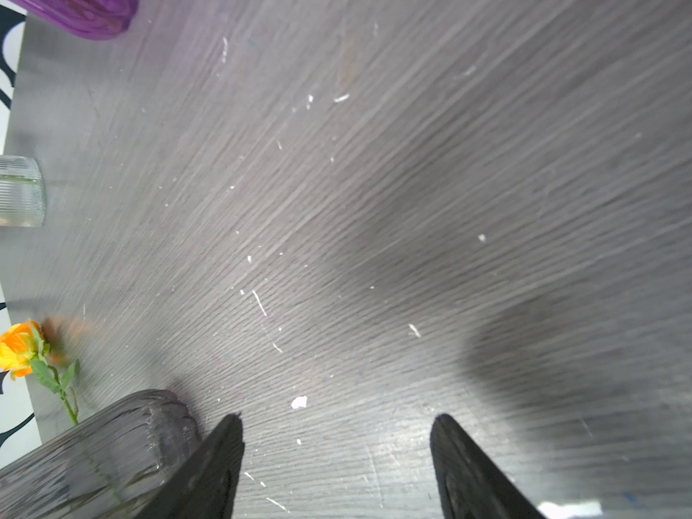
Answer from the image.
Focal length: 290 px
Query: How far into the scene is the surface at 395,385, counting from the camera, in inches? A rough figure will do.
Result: Approximately 5 in.
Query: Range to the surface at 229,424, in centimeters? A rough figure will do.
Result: It's 9 cm away.
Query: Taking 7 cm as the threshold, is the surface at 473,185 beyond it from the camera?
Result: Yes.
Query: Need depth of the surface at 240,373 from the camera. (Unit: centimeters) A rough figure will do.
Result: Maybe 19 cm.
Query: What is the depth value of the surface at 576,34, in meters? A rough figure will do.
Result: That's 0.09 m.
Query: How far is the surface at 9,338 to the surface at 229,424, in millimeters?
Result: Close to 549 mm.
